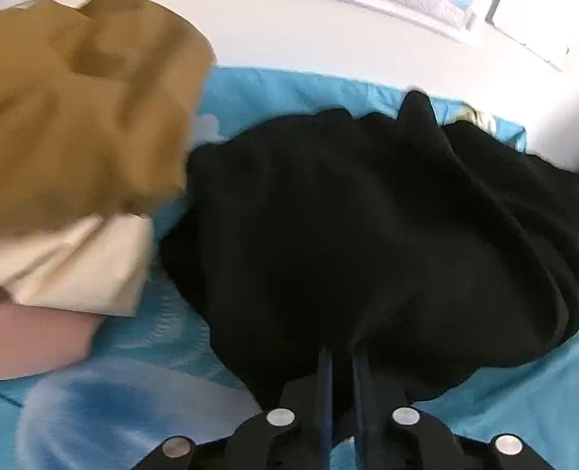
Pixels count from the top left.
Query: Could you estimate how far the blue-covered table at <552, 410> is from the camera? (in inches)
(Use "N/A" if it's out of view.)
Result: 5.7 inches
